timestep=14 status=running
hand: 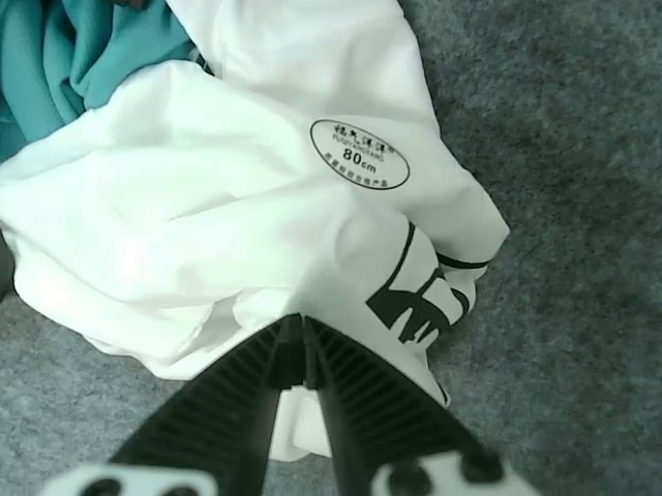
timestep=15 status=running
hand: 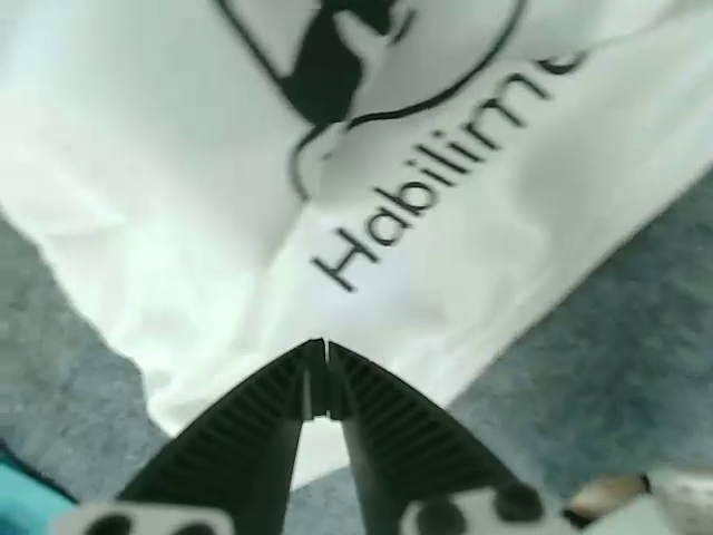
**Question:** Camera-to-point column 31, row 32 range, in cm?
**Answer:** 15.7

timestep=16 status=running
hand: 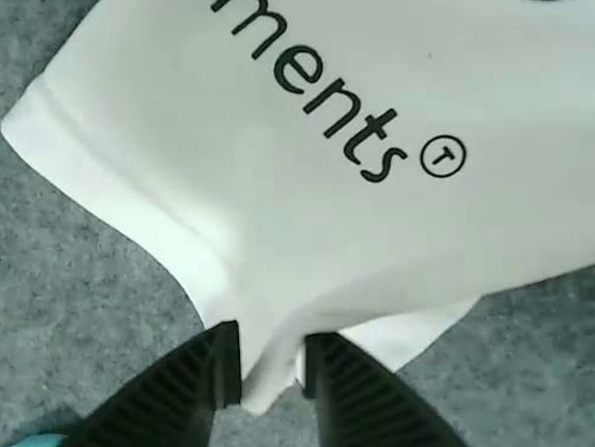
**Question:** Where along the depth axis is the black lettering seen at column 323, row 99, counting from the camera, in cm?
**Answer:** 15.0

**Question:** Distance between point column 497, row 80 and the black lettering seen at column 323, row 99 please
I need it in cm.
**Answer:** 4.6

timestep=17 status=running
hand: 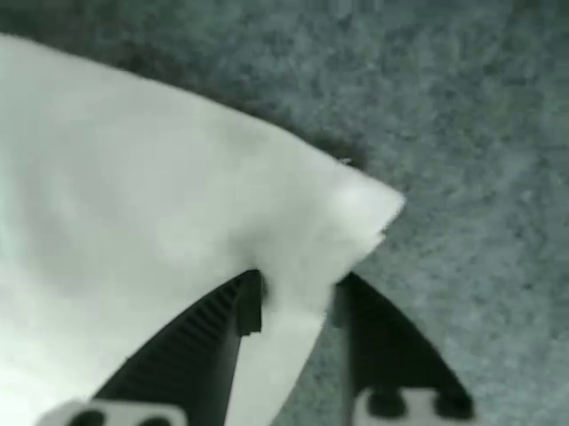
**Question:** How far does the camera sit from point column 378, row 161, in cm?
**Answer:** 10.8

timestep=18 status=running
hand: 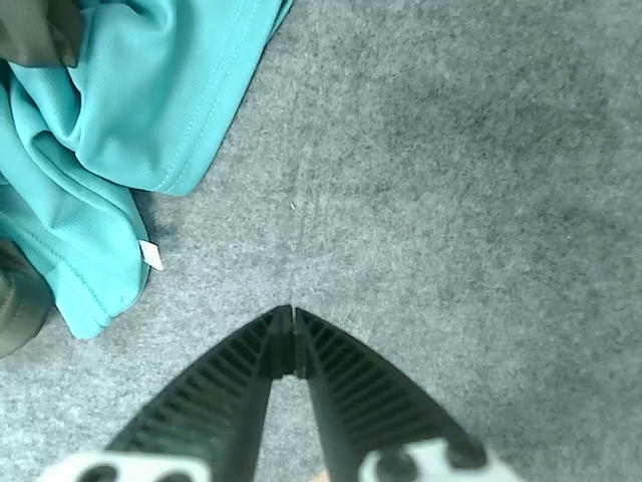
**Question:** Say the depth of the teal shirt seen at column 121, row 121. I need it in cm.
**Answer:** 18.5

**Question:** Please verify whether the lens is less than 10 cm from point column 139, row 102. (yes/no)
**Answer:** no

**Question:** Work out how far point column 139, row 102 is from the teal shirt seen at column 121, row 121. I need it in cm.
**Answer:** 1.1

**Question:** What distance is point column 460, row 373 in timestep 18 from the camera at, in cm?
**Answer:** 23.9

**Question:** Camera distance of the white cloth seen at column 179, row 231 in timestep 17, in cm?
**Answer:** 12.8

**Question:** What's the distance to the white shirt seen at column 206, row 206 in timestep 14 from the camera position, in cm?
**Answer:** 13.9

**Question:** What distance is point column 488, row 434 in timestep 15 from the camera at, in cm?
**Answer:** 20.5

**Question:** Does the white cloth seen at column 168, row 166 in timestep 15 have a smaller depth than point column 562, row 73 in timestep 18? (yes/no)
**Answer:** yes

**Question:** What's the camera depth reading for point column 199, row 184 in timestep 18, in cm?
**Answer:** 21.9

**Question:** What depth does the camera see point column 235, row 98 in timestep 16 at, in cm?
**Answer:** 15.1

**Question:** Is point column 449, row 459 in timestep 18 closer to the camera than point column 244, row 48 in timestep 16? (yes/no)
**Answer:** yes

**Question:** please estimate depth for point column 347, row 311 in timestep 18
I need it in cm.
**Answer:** 23.3

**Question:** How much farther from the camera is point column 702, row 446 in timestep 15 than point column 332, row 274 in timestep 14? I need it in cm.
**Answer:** 7.9

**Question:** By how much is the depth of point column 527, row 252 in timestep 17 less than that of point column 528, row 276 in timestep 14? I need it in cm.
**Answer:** 8.7

